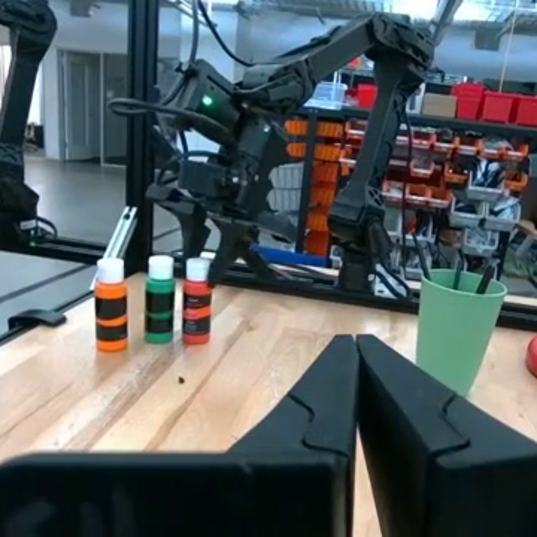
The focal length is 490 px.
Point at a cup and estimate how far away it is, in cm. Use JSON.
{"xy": [457, 312], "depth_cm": 47.8}
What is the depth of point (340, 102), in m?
2.50
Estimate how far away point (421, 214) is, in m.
2.35
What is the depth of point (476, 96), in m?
2.06
